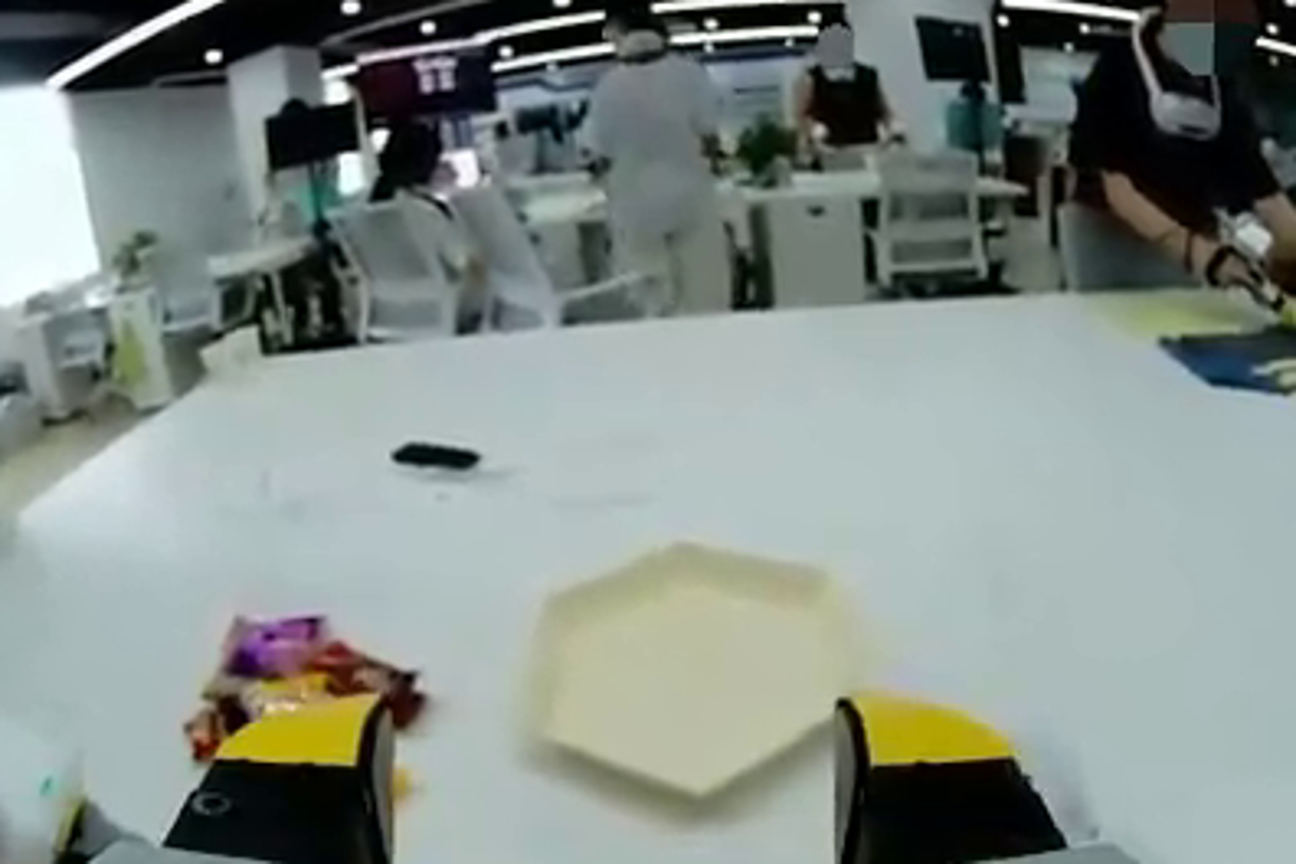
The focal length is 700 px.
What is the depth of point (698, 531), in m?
0.571
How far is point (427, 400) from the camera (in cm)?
95.7
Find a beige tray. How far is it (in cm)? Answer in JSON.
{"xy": [685, 666], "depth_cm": 41.7}
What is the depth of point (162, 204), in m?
4.990
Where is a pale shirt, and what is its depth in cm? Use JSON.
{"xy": [649, 109], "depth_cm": 224.9}
